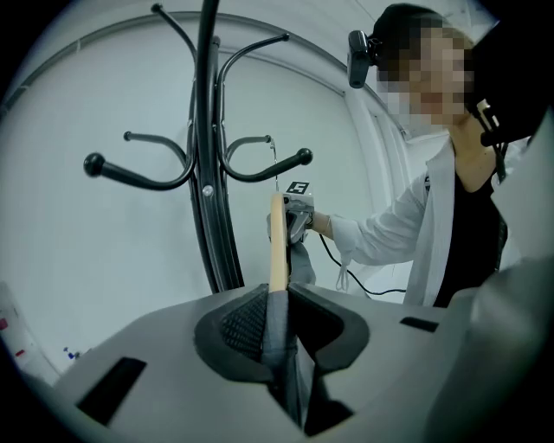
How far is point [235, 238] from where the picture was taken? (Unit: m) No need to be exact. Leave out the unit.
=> 0.61
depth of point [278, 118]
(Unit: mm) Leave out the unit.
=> 720
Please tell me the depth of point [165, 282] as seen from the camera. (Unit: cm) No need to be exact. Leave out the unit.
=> 31
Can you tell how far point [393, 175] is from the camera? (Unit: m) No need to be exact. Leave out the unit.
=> 1.66
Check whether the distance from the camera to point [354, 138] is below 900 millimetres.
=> nope
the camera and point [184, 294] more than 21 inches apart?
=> nope
